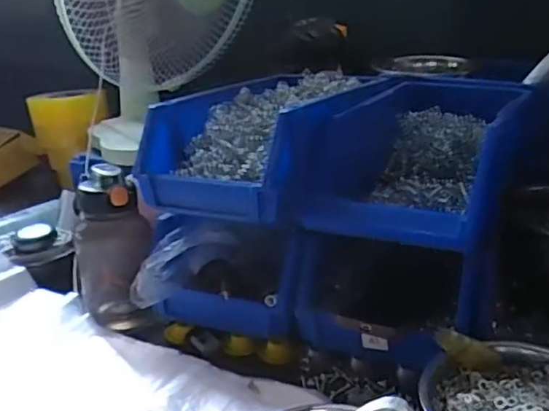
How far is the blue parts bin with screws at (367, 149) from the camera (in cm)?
73.4
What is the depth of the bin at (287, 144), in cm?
77.6
